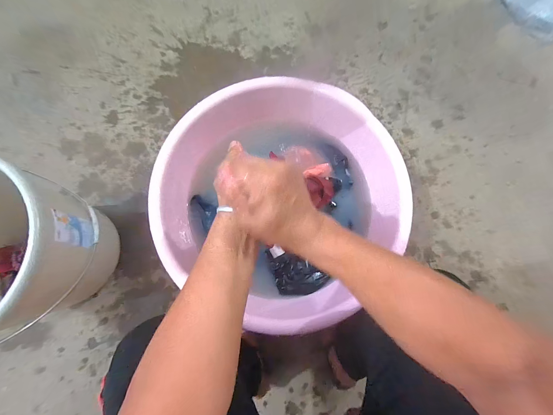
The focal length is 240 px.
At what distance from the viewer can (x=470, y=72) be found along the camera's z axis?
0.853m

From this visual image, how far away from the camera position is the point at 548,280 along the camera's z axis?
0.766 metres

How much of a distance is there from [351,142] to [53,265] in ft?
2.253

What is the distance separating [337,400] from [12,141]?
1.218 meters

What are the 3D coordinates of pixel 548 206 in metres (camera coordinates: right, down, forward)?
(0.869, -0.004, 0.758)

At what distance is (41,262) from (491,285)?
3.500 feet

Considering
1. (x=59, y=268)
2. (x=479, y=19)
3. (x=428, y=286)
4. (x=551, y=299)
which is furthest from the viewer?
(x=479, y=19)

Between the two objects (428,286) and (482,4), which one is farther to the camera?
(482,4)

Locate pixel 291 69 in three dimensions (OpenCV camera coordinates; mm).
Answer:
(54, -505, 871)

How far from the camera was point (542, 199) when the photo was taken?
0.754 m

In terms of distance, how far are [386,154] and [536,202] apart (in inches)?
24.47

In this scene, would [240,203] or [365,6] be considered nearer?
[240,203]

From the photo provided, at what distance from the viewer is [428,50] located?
866 mm

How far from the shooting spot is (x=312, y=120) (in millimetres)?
664

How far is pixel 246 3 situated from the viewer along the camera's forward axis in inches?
35.04

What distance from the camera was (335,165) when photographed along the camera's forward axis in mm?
664

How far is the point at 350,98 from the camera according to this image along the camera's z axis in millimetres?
573

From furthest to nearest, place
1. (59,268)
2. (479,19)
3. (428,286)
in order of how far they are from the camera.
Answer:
1. (479,19)
2. (59,268)
3. (428,286)

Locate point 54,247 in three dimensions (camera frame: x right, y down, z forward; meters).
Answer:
(-0.398, 0.072, 0.425)

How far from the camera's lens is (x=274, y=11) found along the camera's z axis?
0.905 meters

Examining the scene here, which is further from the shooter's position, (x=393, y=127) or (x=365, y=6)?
(x=365, y=6)

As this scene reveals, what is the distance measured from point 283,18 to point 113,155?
0.791m

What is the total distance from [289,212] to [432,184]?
0.721 m
